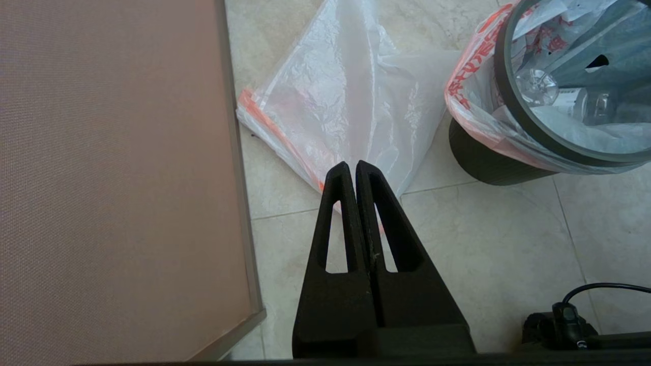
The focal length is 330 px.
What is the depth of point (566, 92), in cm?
51.1
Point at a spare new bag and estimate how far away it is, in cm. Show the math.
Position in the image: (346, 102)
Edges: (286, 60), (430, 145)
Apparent size = √((430 − 286)² + (145 − 60)²) = 167 px
Real size ≈ 33.8 cm
Distance = focal length × real size / apparent size = 330 × 33.8 / 167 = 66.8 cm
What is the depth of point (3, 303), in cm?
20.5
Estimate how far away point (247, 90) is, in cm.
66.6
